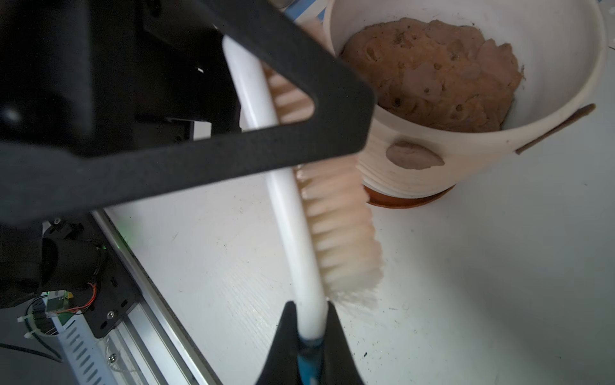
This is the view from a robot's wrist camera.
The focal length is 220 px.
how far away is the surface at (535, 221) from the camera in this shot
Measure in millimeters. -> 277
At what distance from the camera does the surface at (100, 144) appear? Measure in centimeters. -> 4.6
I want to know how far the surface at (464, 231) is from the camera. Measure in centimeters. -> 28.4
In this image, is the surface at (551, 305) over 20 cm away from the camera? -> yep
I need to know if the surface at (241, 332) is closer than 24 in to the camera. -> yep
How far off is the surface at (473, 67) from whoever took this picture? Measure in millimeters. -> 220
